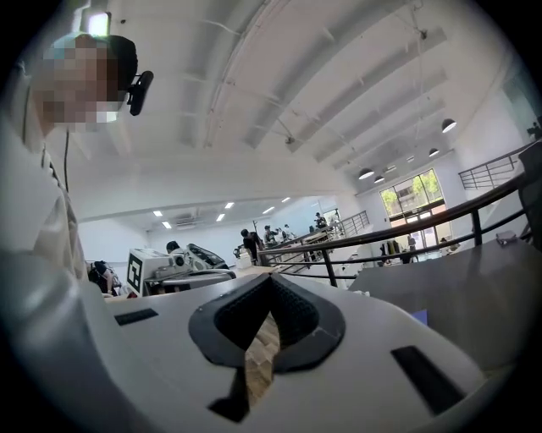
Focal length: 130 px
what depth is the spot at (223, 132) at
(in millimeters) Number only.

2484

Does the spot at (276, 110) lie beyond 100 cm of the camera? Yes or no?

yes

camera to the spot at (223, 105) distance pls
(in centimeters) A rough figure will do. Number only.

168

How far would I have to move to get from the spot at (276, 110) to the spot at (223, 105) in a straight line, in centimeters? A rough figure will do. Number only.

115

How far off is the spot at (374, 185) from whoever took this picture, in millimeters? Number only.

5565

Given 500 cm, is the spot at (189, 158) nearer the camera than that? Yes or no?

yes

